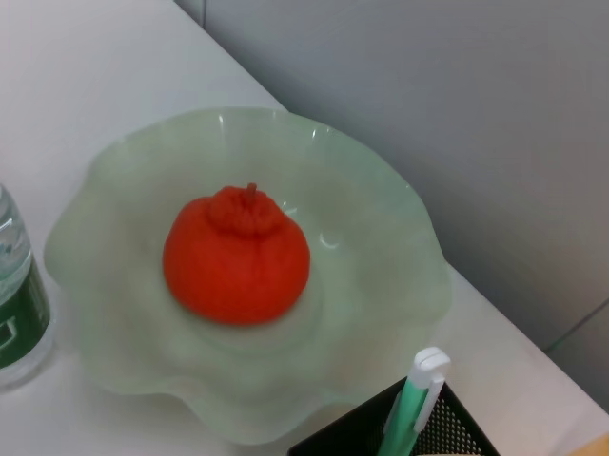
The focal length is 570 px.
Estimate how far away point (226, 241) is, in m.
0.32
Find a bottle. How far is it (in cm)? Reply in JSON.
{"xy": [14, 303], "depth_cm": 25.3}
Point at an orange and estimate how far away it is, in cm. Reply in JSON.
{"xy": [237, 256], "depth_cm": 31.8}
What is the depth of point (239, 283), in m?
0.32
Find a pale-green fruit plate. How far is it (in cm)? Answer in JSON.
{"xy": [381, 218], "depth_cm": 37.3}
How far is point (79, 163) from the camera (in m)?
0.40
